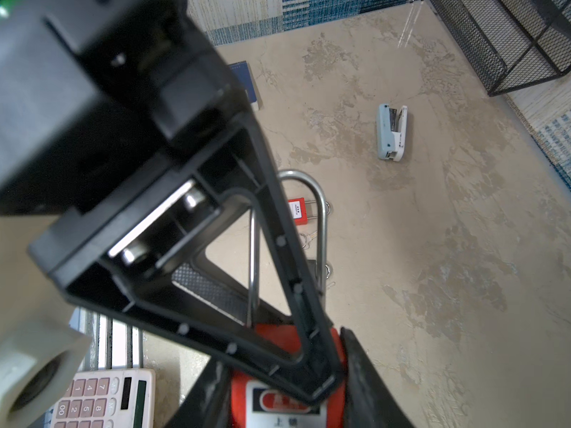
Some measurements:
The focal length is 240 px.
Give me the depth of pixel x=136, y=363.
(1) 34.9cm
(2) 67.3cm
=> (1) 34.9cm
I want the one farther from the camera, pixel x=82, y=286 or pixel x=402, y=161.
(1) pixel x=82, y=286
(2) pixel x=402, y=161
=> (2) pixel x=402, y=161
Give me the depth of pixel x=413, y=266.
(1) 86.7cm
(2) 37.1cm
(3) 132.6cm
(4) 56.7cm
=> (2) 37.1cm
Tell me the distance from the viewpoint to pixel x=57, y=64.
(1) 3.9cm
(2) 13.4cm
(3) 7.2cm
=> (1) 3.9cm
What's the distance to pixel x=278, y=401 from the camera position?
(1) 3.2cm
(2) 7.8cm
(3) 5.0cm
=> (2) 7.8cm
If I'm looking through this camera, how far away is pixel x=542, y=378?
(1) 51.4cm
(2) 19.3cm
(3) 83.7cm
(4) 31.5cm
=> (4) 31.5cm
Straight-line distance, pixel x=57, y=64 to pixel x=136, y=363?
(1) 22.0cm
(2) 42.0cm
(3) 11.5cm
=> (2) 42.0cm
